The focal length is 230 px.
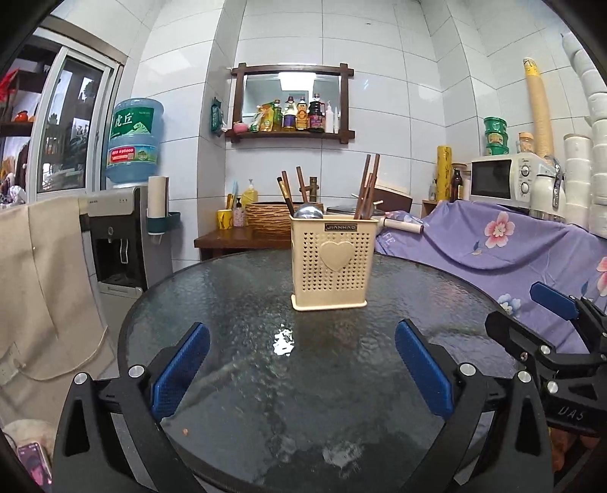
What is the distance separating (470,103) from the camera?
0.911 m

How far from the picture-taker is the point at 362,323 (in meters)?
0.355

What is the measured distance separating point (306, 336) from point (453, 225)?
1019mm

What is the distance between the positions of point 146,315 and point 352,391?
0.350 metres

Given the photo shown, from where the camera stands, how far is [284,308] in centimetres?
40.1

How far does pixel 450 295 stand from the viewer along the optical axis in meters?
0.443

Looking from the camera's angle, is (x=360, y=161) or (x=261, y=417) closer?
(x=261, y=417)

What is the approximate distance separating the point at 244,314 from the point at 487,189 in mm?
1198

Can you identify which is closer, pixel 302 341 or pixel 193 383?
pixel 193 383

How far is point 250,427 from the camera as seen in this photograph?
0.548ft

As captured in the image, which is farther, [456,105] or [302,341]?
[456,105]

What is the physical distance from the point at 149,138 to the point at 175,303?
0.807 m

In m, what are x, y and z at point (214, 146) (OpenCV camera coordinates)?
(-0.483, -0.588, 1.107)

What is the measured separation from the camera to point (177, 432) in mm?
142

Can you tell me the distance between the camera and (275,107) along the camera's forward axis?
1.157 metres

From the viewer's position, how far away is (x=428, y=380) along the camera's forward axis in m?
0.072

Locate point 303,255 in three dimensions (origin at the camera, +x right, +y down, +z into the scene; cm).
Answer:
(0.1, 0.1, 36.4)

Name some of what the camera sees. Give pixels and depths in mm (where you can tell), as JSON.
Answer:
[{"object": "metal spoon bowl", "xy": [308, 211], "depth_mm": 360}, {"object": "water dispenser", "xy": [121, 243]}, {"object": "cream perforated utensil holder", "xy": [329, 262], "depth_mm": 372}, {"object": "beige cloth", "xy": [46, 284]}, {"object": "microwave", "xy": [501, 180]}, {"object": "purple flowered cloth", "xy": [512, 247]}]
